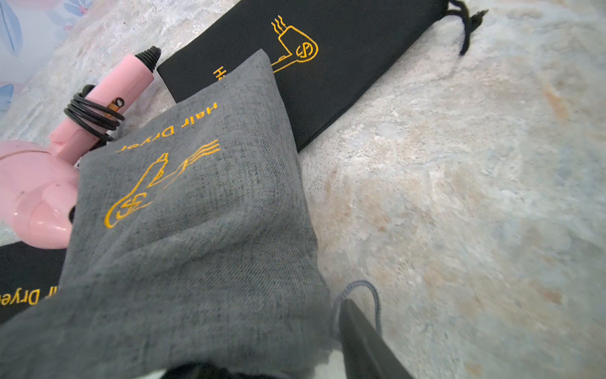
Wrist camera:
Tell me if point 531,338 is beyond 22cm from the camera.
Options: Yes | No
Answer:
No
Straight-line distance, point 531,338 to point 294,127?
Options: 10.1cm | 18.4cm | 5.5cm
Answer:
18.4cm
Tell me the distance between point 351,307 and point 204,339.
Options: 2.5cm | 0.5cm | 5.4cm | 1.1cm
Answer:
5.4cm
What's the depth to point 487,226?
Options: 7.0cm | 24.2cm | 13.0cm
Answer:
13.0cm
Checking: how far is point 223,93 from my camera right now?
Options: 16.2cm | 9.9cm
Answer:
16.2cm
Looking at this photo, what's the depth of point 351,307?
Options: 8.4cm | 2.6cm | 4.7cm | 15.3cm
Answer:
8.4cm
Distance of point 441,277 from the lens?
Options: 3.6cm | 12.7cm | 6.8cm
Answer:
12.7cm
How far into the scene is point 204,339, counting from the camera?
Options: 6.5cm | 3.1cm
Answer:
6.5cm
